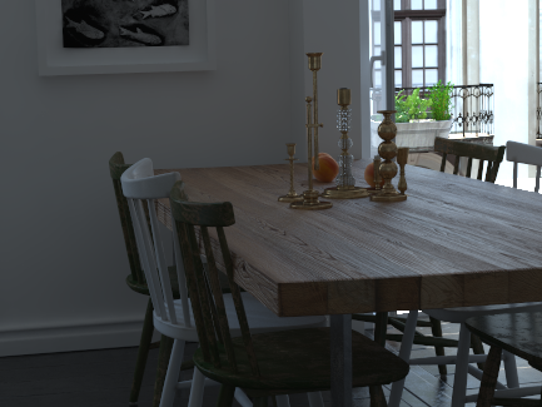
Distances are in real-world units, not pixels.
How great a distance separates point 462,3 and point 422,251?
11669 mm

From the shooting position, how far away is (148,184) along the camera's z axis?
2708mm

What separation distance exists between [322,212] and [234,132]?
1567mm

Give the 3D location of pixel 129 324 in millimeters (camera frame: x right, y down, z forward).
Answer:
(-559, 478, 4329)

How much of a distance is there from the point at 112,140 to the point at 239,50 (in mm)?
615

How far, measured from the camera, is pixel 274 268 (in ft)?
6.75

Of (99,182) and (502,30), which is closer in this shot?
(99,182)

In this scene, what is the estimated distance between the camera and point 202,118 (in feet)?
14.2

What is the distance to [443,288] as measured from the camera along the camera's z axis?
79.1 inches

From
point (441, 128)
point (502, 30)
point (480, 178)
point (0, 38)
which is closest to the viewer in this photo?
point (480, 178)

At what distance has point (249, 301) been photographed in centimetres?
307

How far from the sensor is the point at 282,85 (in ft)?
14.4

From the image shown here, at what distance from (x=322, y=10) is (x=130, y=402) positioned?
1.64 m

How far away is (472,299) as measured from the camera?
203 centimetres

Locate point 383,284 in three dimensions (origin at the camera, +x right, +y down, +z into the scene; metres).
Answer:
(0.20, 0.14, 1.98)

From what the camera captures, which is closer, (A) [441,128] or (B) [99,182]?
(B) [99,182]

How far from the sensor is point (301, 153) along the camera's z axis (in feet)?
14.1

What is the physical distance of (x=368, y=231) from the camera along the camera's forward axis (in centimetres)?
252

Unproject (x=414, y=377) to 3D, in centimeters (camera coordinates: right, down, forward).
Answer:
(49, 60, 386)

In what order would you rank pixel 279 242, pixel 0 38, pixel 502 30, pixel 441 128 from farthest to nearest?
pixel 502 30, pixel 441 128, pixel 0 38, pixel 279 242

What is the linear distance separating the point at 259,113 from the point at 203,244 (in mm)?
1894

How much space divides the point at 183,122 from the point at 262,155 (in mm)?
348
